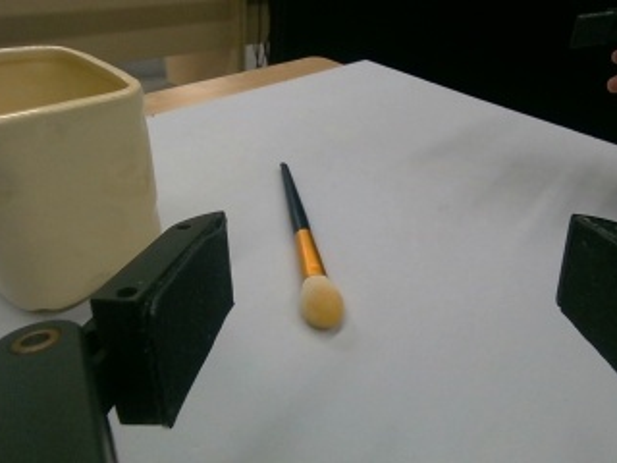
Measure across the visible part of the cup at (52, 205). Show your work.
Real span: about 14.0 cm
Edges: (52, 47), (52, 309)
Apparent span = 309 - 47 = 262 px
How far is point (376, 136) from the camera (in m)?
0.47
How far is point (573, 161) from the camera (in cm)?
48.9
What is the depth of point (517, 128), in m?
0.55
